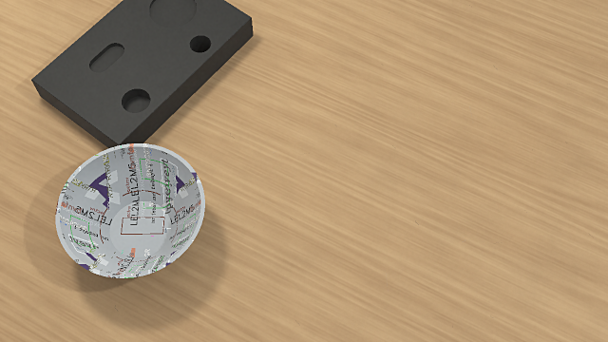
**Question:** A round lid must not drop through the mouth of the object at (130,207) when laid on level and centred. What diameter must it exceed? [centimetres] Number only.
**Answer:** 11.0

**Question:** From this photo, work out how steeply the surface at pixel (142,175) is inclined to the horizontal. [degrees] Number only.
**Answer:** 52

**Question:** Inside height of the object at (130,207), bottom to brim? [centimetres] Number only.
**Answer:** 4.1

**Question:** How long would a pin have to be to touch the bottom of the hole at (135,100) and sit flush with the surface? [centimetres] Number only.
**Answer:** 1.2

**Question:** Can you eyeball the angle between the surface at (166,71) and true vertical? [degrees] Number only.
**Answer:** 90

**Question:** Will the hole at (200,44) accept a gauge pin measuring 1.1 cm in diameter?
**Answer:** yes

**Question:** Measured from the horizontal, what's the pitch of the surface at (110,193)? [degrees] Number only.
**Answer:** 51

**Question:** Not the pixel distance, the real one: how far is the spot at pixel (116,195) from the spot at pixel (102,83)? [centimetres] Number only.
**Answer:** 10.5

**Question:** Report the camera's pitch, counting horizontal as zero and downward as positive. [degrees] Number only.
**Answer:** 62

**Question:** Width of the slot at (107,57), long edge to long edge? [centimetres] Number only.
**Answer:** 1.8

